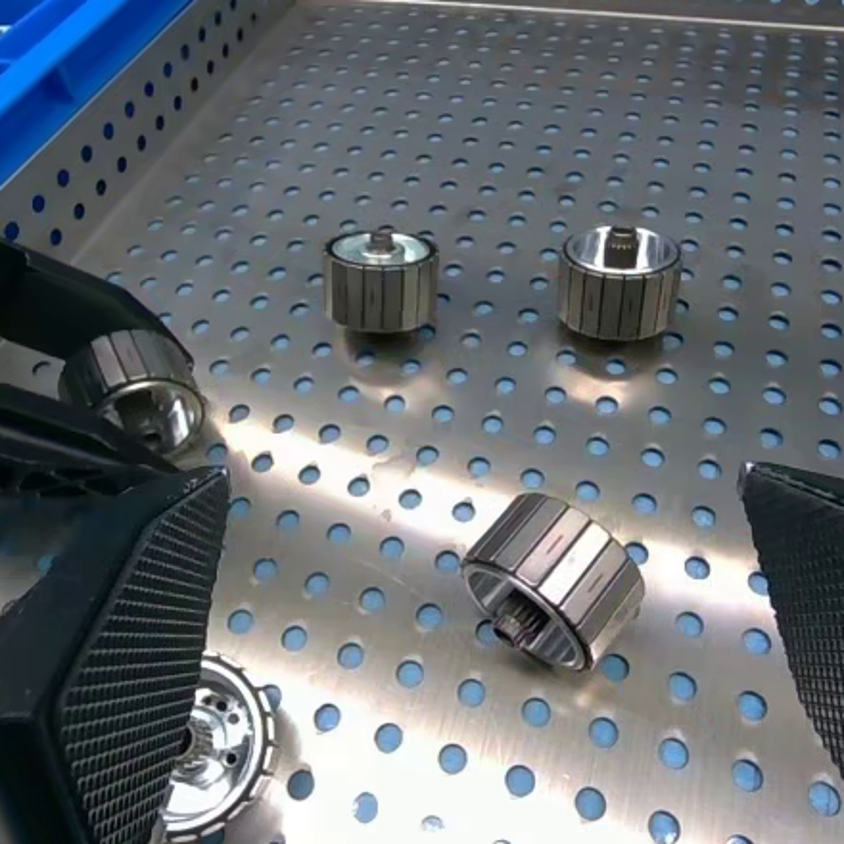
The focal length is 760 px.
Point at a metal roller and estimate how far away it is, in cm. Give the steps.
Pixel: (620, 273)
Opposite edges: (559, 283), (678, 283)
Apparent size = 678 - 559 = 119 px
True size: about 3.8 cm
Distance = focal length * true size / apparent size = 760 * 3.8 / 119 = 24.3 cm
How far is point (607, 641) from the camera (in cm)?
17.1
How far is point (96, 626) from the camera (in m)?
0.064
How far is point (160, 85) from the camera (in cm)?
34.3
